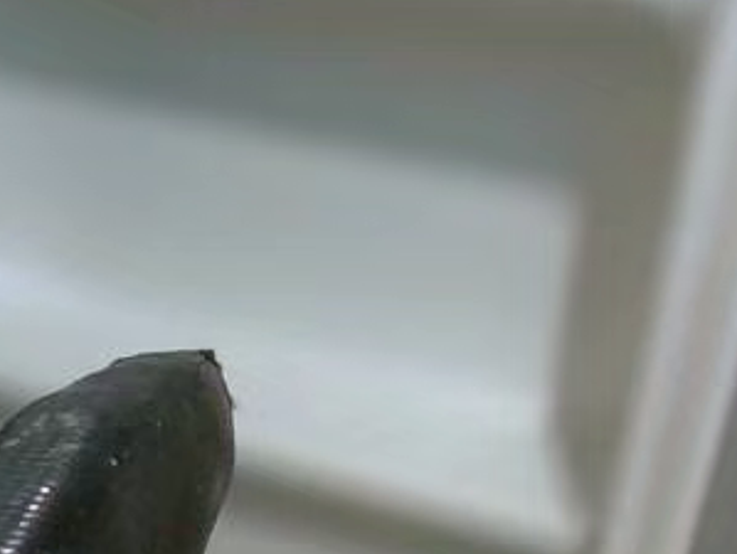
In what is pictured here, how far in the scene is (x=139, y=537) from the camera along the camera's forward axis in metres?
0.077

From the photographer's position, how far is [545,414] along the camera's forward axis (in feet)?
1.341

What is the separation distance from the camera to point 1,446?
0.077m

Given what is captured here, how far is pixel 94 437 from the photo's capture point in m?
0.078

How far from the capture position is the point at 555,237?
0.368m
